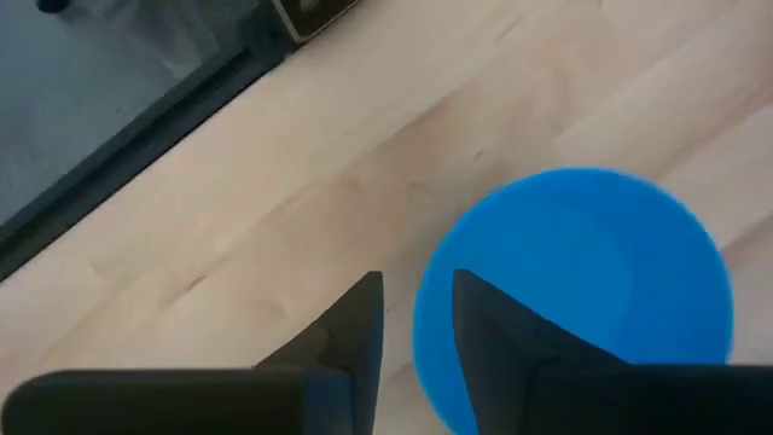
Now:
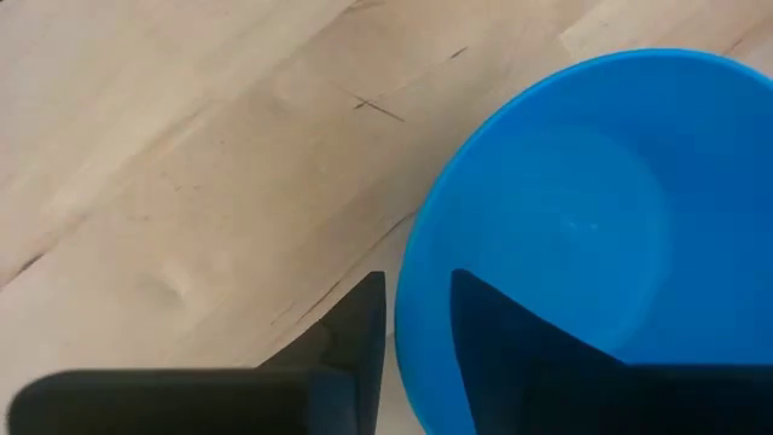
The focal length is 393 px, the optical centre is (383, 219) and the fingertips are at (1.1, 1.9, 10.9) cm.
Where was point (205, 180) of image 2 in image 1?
[306, 235]
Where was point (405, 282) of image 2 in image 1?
[422, 302]
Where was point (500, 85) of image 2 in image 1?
[508, 175]
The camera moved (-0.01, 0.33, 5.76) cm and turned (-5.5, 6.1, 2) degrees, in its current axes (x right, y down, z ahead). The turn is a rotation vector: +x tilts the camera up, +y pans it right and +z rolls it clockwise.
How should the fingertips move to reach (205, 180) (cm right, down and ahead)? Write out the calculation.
Match in image 1: (306, 235)
Lens distortion: small
Corrected for the turn = (306, 235) rotated by (5.5, -6.1, -2) degrees = (261, 201)
Parallax in x = 261 - 205 = 56 px
Pixels from centre = 261 - 383 = -122 px
Depth = (focal length * move right - pixels from centre * move ahead) / parallax = (393 * (-0.01) - (-122) * 5.76) / 56 = (-3.93 - (-702.72)) / 56 = 698.79 / 56 = 12.5 cm
Right of the camera = (x - centre x) * depth / focal length = (205 - 383) * 12.5 / 393 = -5.7 cm
Down from the camera = (y - centre y) * depth / focal length = (180 - 219) * 12.5 / 393 = -1.2 cm
Offset = (right, down, depth) - fingertips = (-5.7, -1.2, 12.5) - (1.1, 1.9, 10.9) = (-6.8, -3.1, 1.6) cm
Between the fingers? no
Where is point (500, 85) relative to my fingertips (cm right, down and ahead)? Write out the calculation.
Match in image 1: (508, 175)
Lens distortion: small
Corrected for the turn = (508, 175) rotated by (5.5, -6.1, -2) degrees = (463, 134)
Parallax in y = 134 - 85 = 49 px
Pixels from centre = 134 - 219 = -85 px
Depth = (focal length * move down - pixels from centre * move ahead) / parallax = (393 * 0.33 - (-85) * 5.76) / 49 = (129.69 - (-489.6)) / 49 = 619.29 / 49 = 12.6 cm
Right of the camera = (x - centre x) * depth / focal length = (500 - 383) * 12.6 / 393 = 3.8 cm
Down from the camera = (y - centre y) * depth / focal length = (85 - 219) * 12.6 / 393 = -4.3 cm
Offset = (right, down, depth) - fingertips = (3.8, -4.3, 12.6) - (1.1, 1.9, 10.9) = (2.7, -6.2, 1.7) cm
Between the fingers? no
